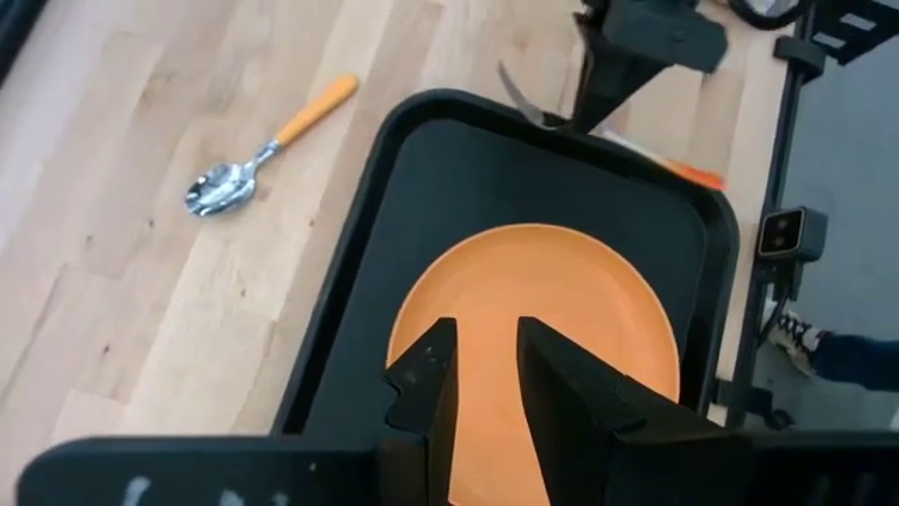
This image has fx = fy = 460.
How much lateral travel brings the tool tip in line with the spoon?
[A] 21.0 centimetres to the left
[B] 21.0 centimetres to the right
[A]
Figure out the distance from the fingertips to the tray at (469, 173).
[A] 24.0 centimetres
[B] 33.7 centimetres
[B]
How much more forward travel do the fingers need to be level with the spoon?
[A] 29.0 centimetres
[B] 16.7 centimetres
[A]
